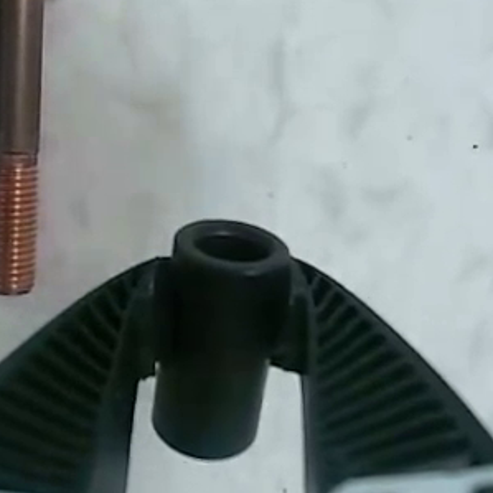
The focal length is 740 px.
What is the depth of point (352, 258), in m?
0.157
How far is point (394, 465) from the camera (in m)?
0.082
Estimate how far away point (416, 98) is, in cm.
15.8
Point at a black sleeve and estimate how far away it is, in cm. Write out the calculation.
Pixel: (225, 350)
Endpoints: (230, 221), (230, 457)
Size in pixels = 457 - 221 = 236 px
Actual size ~ 4.0 cm
Distance from the camera = focal length * actual size / size in pixels = 740 * 4.0 / 236 = 12.5 cm
